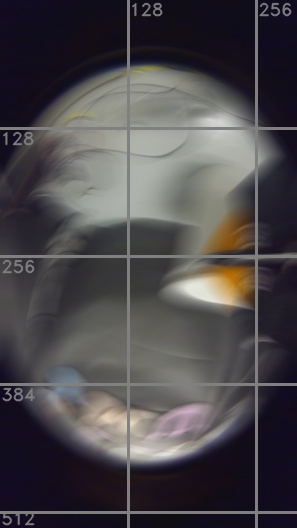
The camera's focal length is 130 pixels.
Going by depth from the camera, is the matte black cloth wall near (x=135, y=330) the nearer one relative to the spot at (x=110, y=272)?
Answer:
yes
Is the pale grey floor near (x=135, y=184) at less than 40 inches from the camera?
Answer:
yes
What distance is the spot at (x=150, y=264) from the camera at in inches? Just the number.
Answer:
22.5
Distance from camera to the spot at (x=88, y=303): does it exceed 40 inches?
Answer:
no
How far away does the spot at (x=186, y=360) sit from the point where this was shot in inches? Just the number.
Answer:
17.5
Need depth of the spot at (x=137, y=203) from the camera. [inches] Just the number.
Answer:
20.1
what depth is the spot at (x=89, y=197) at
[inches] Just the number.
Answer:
21.4
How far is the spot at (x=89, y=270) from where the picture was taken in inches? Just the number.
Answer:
23.0
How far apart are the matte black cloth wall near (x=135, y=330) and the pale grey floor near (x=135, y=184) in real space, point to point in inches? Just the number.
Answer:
22.2
